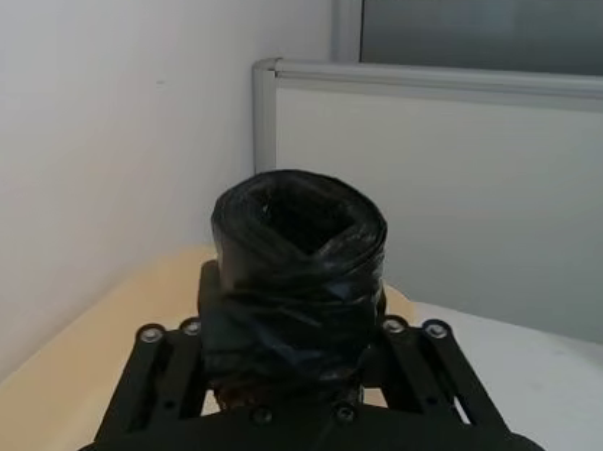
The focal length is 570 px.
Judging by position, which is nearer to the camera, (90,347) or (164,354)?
(164,354)

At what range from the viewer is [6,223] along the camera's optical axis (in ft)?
1.347

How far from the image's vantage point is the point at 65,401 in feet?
1.434

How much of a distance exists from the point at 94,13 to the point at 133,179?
16.0cm

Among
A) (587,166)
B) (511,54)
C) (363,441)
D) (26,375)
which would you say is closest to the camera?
(363,441)

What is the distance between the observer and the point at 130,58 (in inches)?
19.60

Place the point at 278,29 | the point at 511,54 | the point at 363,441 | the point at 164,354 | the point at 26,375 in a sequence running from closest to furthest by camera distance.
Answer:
the point at 363,441
the point at 164,354
the point at 26,375
the point at 278,29
the point at 511,54

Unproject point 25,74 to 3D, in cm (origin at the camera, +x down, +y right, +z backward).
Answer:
(-10.7, -19.6, -39.4)

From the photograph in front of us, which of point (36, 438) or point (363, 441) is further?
point (36, 438)

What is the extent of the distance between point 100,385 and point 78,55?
272mm

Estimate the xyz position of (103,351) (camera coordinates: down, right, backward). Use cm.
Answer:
(10.7, -16.7, -47.2)

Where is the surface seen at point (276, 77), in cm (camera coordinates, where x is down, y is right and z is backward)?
(-19.0, -3.2, -72.9)

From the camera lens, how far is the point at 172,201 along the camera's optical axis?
0.619m

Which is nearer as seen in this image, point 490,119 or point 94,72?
point 94,72

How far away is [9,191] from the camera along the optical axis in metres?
0.406

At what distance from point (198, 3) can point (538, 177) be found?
43.3cm

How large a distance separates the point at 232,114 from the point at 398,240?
0.913 ft

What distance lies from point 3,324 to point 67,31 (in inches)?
9.11

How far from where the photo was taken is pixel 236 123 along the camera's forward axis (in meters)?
0.719

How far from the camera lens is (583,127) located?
0.644m

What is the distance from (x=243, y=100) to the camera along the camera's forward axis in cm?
72.3

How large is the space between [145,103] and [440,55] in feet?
1.954

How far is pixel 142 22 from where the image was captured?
501 millimetres
